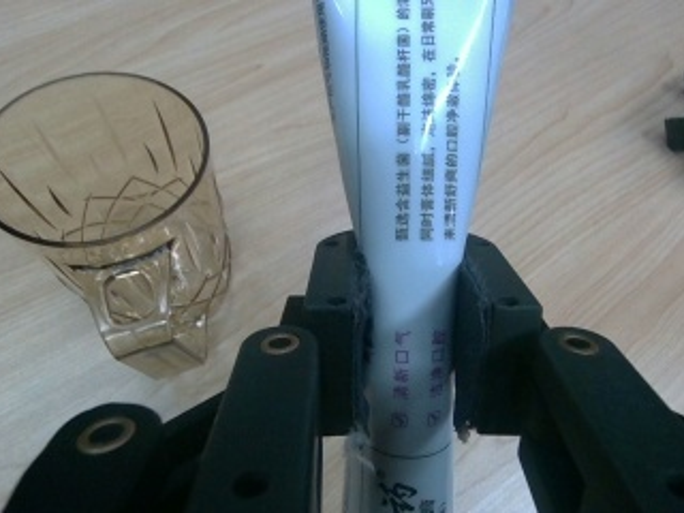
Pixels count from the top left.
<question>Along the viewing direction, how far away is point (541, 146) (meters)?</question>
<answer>0.322m</answer>
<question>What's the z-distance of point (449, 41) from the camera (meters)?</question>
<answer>0.077m</answer>
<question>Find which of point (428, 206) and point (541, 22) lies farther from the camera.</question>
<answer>point (541, 22)</answer>
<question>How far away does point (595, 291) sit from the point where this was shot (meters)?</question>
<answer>0.269m</answer>
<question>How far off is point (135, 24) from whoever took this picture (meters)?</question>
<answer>0.345m</answer>
